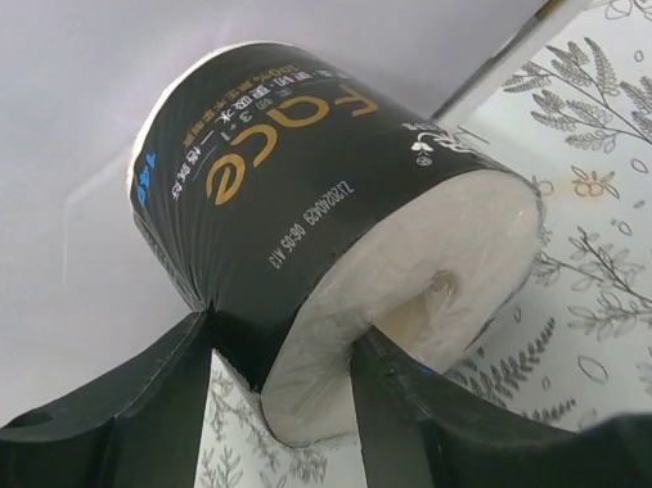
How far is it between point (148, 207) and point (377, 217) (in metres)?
0.085

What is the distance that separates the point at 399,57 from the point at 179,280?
0.455 feet

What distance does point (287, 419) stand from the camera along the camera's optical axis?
0.139 meters

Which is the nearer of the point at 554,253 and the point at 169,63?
the point at 169,63

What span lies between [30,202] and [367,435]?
0.462ft

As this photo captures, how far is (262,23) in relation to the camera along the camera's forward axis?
0.179 m

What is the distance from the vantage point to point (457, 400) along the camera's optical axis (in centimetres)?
8.5

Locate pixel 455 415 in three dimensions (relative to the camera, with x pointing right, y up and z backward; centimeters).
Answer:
(2.0, -2.6, -7.7)

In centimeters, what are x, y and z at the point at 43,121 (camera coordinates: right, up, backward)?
(-9.1, 4.0, -15.6)

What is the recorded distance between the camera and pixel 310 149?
0.132 metres

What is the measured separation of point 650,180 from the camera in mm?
186

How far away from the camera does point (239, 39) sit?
0.177 metres

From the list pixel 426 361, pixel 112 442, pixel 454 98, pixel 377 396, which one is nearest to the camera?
pixel 112 442

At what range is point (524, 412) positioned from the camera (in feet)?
0.587

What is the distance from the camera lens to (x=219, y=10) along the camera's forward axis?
0.545ft

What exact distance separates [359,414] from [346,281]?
0.036m

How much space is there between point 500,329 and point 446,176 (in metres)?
0.094

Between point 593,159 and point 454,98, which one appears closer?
point 593,159

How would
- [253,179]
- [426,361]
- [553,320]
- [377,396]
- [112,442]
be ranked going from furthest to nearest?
[553,320]
[426,361]
[253,179]
[377,396]
[112,442]

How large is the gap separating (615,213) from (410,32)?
0.108 m

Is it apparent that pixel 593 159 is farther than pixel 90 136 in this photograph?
Yes

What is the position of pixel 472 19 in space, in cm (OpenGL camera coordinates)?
(6.4, 9.9, -23.3)

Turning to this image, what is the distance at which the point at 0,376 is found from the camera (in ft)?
0.711
